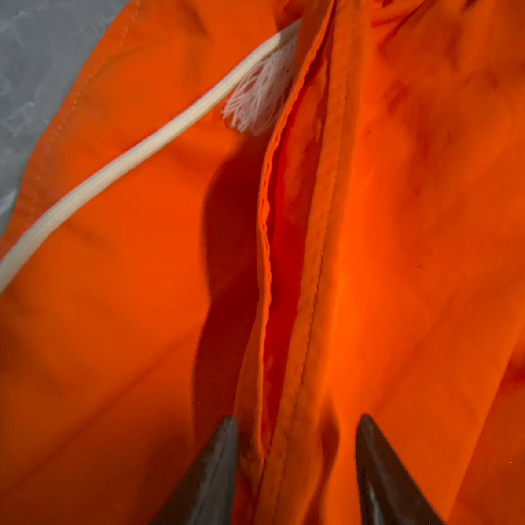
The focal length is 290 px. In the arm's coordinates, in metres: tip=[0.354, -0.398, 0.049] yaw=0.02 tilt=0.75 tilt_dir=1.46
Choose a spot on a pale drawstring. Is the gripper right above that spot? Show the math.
Pale drawstring: pixel (273, 53)
Where the gripper would land: (296, 434)
Error right in the image ≈ -0.009 m
Error up in the image ≈ 0.152 m
Image right, in the arm's axes = (cos(yaw), sin(yaw)) = (cos(0.02), sin(0.02)) = (1.000, 0.020)
Image up, in the arm's axes = (-sin(yaw), cos(yaw)) = (-0.020, 1.000)
Move = error right · image right + error up · image up = -0.009 · (1.000, 0.020) + 0.152 · (-0.020, 1.000) = (-0.012, 0.152) m
Goal = tip + move = (0.354, -0.398) + (-0.012, 0.152) = (0.342, -0.246) m
Distance to move = √((-0.012)² + 0.152²) = 0.152 m
Lined up (within 0.02 m)? 0.152 ≥ 0.02, so no
